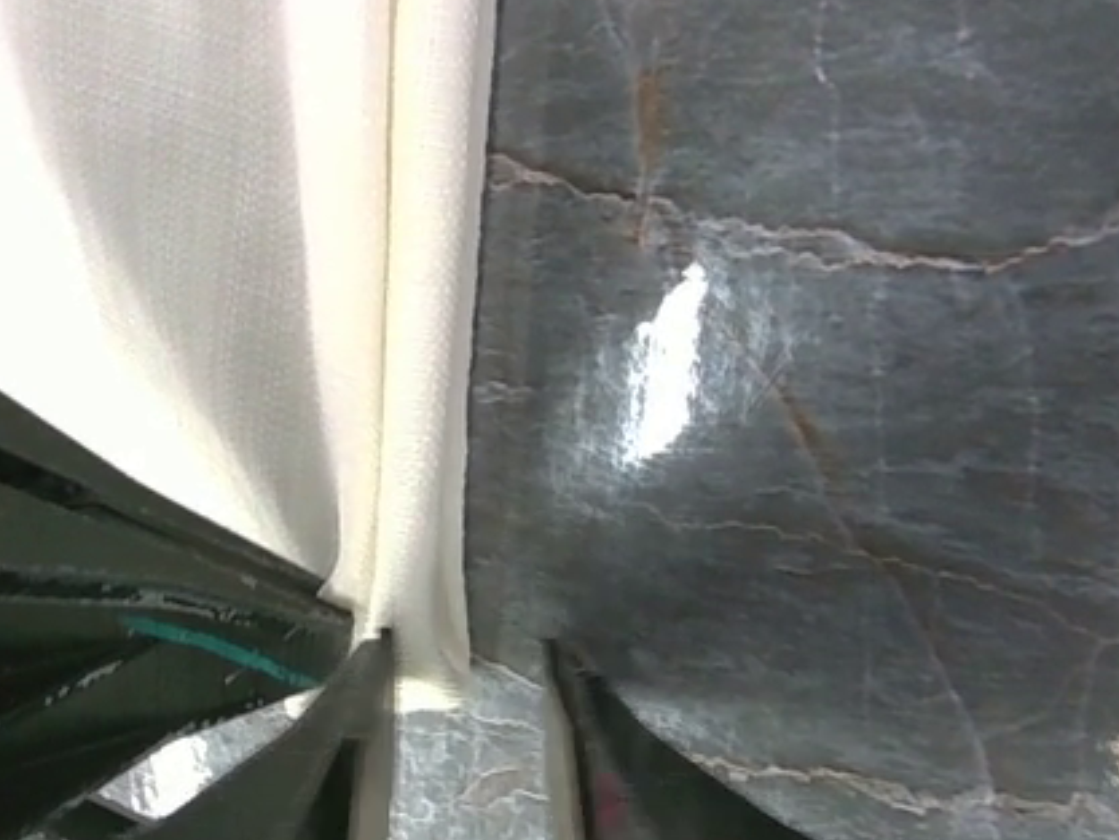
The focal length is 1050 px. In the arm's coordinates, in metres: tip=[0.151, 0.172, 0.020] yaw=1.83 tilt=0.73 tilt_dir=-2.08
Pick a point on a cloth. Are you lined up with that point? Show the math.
Cloth: pixel (140, 132)
Going straight down, the gripper lands at: (507, 635)
Gap right in the image: about -0.064 m
Gap up in the image: about 0.070 m
Image right, in the arm's axes = (cos(yaw), sin(yaw)) = (cos(1.83), sin(1.83)) = (-0.256, 0.967)
Image up, in the arm's axes = (-sin(yaw), cos(yaw)) = (-0.967, -0.256)
Move = gap right * image right + gap up * image up = -0.064 * (-0.256, 0.967) + 0.070 * (-0.967, -0.256) = (-0.051, -0.080) m
New position = tip + move = (0.151, 0.172) + (-0.051, -0.080) = (0.100, 0.092) m
Distance to move = sqrt((-0.051)^2 + (-0.080)^2) = 0.095 m
Lined up (within 0.02 m)? 0.095 >= 0.02, so no
